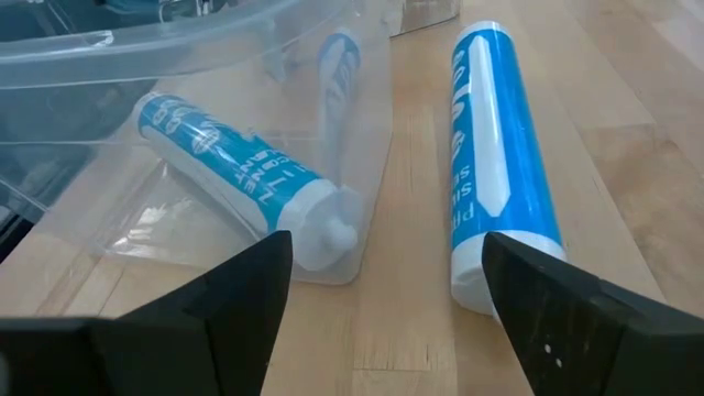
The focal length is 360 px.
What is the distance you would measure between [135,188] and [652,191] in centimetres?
36.0

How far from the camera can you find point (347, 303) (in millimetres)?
189

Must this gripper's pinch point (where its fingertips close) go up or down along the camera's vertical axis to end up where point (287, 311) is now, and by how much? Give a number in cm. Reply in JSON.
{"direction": "down", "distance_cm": 4.2}

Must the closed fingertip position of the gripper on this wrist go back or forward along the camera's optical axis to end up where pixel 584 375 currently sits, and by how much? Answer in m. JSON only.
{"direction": "back", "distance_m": 0.043}

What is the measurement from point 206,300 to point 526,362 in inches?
2.92

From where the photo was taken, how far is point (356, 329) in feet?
0.583

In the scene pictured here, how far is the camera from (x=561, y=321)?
0.236 ft

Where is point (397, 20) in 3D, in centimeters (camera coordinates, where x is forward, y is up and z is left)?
(38.8, 19.5, -4.9)

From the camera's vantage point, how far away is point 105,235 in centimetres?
26.4

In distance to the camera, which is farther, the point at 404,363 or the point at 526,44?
the point at 526,44

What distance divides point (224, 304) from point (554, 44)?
1.203 ft

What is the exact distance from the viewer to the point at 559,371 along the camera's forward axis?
74 millimetres

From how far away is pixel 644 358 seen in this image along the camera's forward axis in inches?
2.13

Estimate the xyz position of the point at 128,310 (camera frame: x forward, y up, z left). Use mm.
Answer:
(213, -67, 135)

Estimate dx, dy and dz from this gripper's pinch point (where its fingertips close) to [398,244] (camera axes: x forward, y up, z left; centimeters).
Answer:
(9.8, -0.8, -1.6)

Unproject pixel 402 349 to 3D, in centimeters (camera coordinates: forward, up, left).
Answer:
(16.7, -7.0, -2.3)

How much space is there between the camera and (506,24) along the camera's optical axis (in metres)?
0.363

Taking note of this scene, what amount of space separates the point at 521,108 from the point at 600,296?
0.540 ft

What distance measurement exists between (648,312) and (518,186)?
10.7 centimetres

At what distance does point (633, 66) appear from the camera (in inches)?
10.89

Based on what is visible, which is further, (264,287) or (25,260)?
(25,260)

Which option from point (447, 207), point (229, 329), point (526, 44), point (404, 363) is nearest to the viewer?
point (229, 329)

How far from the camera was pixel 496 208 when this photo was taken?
0.158 m

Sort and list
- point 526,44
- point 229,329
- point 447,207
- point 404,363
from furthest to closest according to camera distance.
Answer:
point 526,44, point 447,207, point 404,363, point 229,329

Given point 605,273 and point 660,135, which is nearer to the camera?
point 605,273

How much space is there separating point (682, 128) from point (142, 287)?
1.168 feet

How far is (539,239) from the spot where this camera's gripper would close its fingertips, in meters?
0.073
